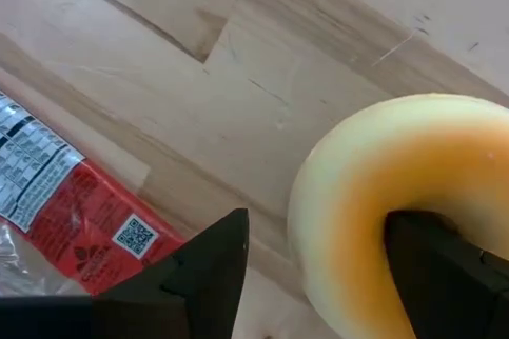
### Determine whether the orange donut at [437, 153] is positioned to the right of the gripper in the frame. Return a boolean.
true

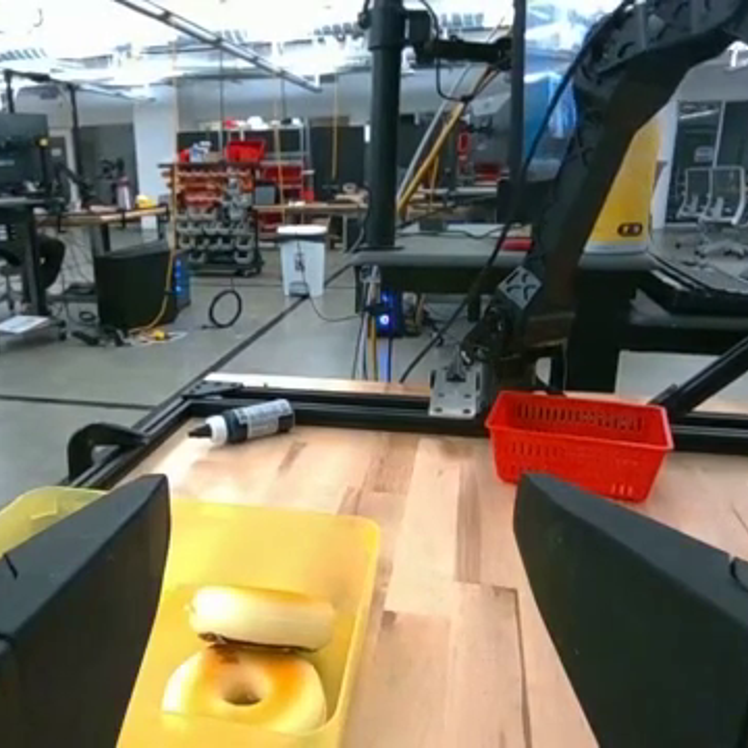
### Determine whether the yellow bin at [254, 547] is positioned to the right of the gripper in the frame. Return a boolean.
false

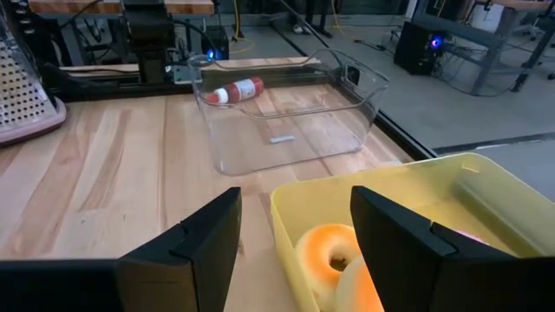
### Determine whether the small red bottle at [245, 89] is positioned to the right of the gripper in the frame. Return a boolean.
false

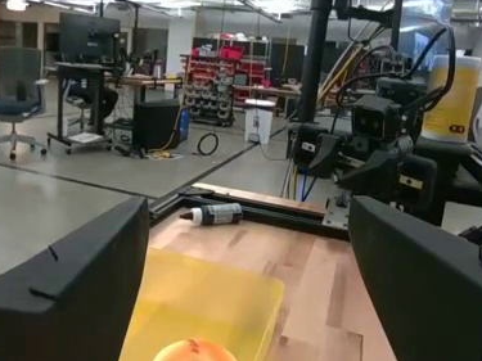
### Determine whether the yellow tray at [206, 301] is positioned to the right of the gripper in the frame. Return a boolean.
false

